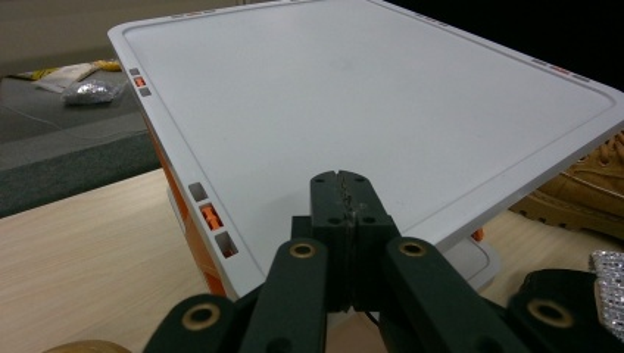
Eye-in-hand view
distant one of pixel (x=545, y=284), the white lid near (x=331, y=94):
Pixel (x=545, y=284).
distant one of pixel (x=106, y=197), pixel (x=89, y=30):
Pixel (x=89, y=30).
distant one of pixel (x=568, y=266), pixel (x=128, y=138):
Pixel (x=128, y=138).
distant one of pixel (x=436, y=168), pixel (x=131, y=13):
Pixel (x=131, y=13).
